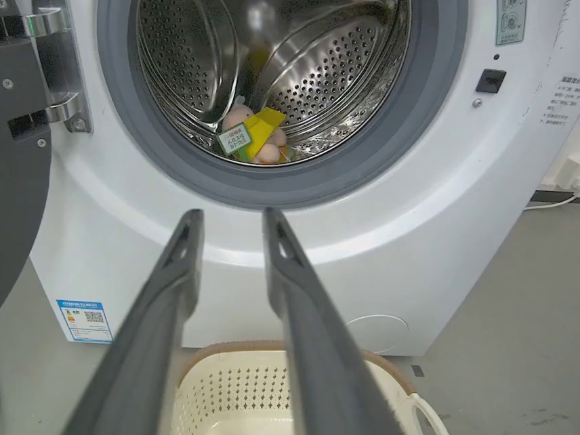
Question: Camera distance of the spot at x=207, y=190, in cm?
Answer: 37.9 cm

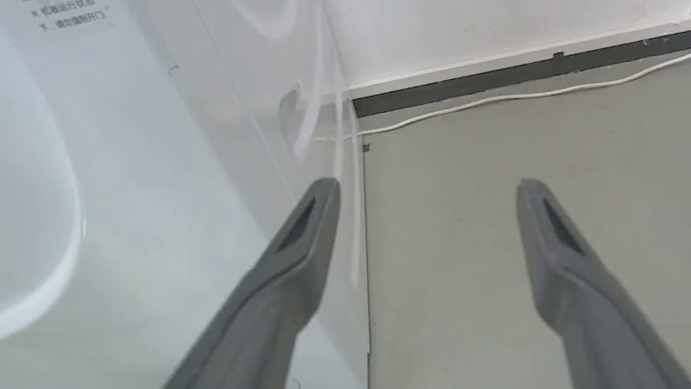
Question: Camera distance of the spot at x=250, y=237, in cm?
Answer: 29.8 cm

